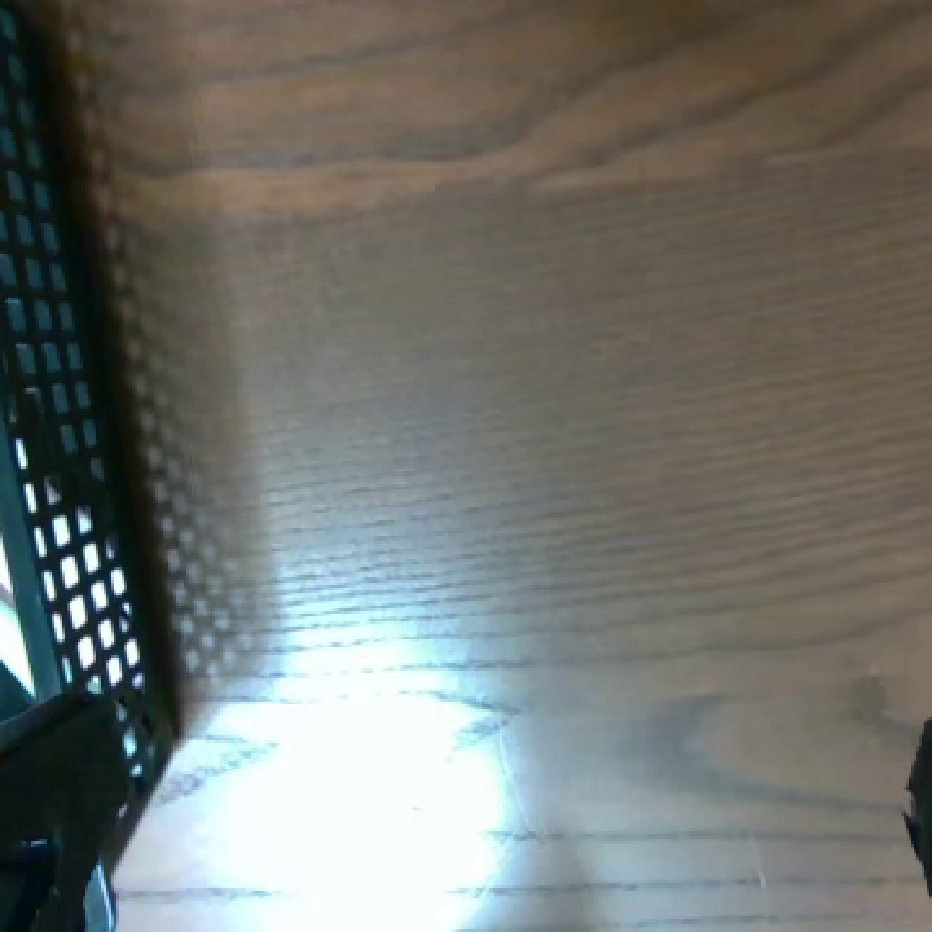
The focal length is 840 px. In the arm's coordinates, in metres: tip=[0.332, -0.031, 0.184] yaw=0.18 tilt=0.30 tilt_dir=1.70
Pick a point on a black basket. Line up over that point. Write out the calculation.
Black basket: at (78, 389)
Where the gripper would land: (503, 492)
Error right in the picture ≈ -0.131 m
Error up in the picture ≈ 0.035 m
Picture right, in the arm's axes = (cos(yaw), sin(yaw)) = (cos(0.18), sin(0.18)) = (0.984, 0.179)
Picture up, in the arm's axes = (-sin(yaw), cos(yaw)) = (-0.179, 0.984)
Move = error right × picture right + error up × picture up = -0.131 × (0.984, 0.179) + 0.035 × (-0.179, 0.984) = (-0.135, 0.011) m
New position = tip + move = (0.332, -0.031) + (-0.135, 0.011) = (0.197, -0.020) m
Distance to move = √((-0.135)² + 0.011²) = 0.135 m
Lined up already (within 0.02 m)? 0.135 ≥ 0.02, so no
